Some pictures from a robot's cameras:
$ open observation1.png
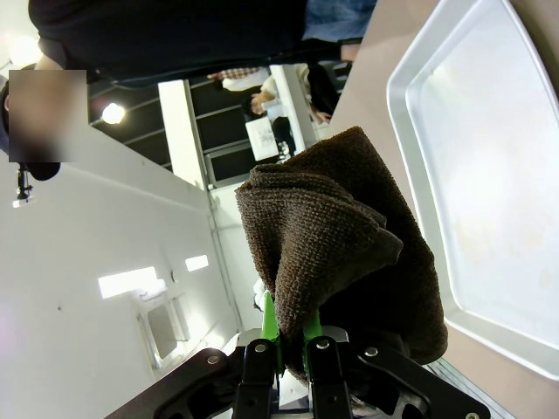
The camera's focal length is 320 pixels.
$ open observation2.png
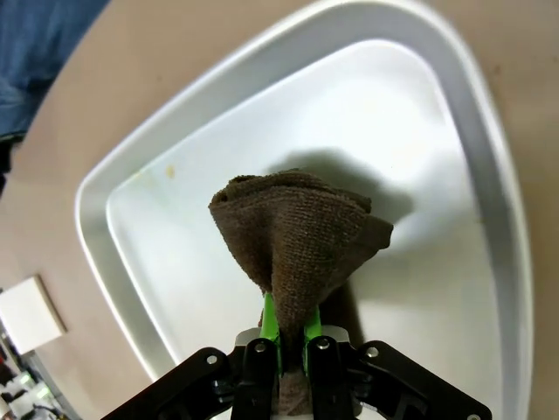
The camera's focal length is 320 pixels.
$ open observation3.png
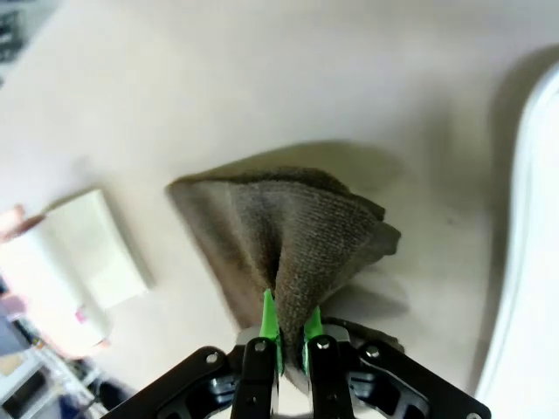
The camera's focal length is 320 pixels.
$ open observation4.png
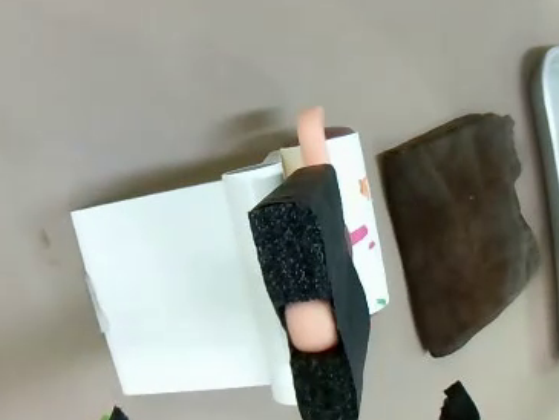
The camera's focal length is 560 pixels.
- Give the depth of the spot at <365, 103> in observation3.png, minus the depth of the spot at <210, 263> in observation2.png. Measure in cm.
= -7.4
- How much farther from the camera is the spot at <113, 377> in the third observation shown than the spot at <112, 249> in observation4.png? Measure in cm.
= 34.1
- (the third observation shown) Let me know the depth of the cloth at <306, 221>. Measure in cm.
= 12.1
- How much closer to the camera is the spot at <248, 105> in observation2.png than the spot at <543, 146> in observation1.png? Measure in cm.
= 2.5
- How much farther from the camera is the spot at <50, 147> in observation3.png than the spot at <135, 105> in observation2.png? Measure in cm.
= 6.0
